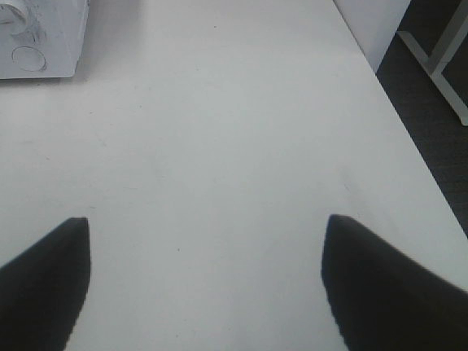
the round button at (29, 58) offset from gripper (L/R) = 19.7 centimeters to the left
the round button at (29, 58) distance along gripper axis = 37.9 centimeters
